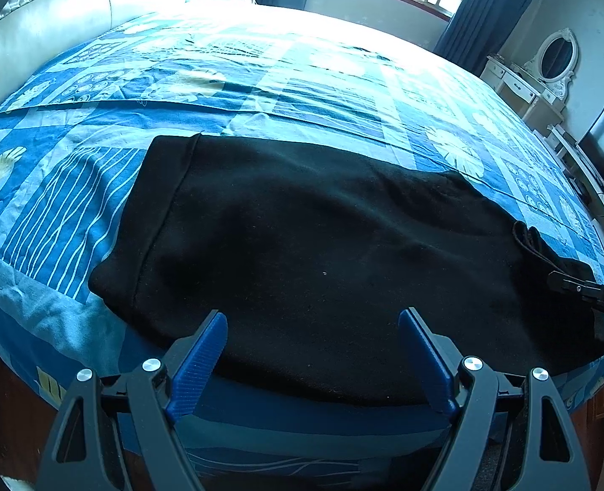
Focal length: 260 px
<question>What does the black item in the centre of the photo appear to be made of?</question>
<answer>Soft fabric</answer>
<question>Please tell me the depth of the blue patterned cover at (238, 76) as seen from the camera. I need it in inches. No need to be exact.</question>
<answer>approximately 13 inches</answer>
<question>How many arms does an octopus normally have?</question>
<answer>An octopus normally has eight arms.</answer>
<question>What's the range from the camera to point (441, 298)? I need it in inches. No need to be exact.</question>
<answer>approximately 6 inches</answer>
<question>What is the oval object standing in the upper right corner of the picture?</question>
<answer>A white-framed mirror</answer>
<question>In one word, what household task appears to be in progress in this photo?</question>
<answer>Folding</answer>
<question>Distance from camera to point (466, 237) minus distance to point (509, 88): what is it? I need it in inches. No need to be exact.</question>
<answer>approximately -55 inches</answer>
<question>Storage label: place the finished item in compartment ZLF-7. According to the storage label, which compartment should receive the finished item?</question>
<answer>Compartment ZLF-7</answer>
